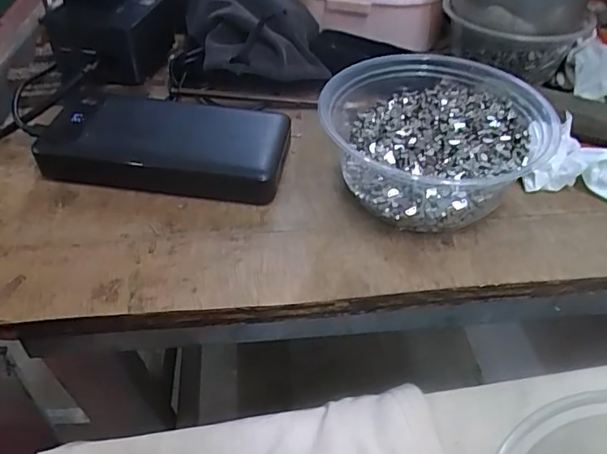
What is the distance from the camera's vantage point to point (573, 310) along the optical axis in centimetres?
34.5

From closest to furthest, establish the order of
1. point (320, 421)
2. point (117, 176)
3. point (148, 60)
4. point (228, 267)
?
point (320, 421)
point (228, 267)
point (117, 176)
point (148, 60)

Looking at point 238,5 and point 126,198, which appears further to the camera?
point 238,5

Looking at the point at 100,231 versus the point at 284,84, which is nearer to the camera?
the point at 100,231

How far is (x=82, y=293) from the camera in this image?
0.278 meters

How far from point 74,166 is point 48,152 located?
0.018 metres

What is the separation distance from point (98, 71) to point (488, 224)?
0.309 m

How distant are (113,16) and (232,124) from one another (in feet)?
0.484

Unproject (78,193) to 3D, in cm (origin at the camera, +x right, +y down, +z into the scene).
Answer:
(-14.5, -2.2, 33.9)

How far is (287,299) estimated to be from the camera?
0.274 meters

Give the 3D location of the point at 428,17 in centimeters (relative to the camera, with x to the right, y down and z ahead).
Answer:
(10.6, -17.7, 44.3)

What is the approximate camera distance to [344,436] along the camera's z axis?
251 mm

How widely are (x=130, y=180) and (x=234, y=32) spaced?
0.158 m

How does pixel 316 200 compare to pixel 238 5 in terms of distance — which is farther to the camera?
pixel 238 5

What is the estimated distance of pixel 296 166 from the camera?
35.9 cm

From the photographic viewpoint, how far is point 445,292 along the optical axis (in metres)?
0.286

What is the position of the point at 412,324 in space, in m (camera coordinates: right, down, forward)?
(0.070, 0.063, 0.338)

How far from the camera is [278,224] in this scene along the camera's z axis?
0.315 m

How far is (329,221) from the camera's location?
1.051ft

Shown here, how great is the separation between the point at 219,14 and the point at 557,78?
27.9 centimetres

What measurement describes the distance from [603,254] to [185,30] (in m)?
0.376

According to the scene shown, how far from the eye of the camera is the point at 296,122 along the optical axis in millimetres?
402

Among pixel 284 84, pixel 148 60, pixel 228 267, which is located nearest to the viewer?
pixel 228 267
